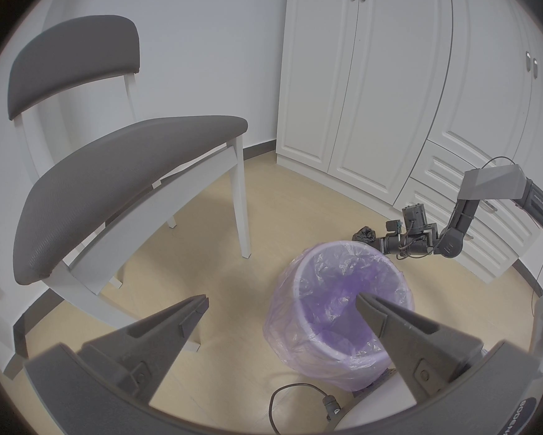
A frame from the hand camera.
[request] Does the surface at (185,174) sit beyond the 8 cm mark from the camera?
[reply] Yes
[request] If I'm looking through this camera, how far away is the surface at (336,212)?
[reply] From the lens, the surface at (336,212) is about 76.1 cm away.
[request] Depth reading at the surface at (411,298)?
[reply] The z-distance from the camera to the surface at (411,298) is 21.5 cm.
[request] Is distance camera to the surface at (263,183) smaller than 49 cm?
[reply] No
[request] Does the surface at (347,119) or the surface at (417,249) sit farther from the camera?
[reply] Comparing how far the surface at (347,119) and the surface at (417,249) are from the camera, the farther is the surface at (347,119).
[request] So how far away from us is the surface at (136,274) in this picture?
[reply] The surface at (136,274) is at a depth of 46.2 cm.
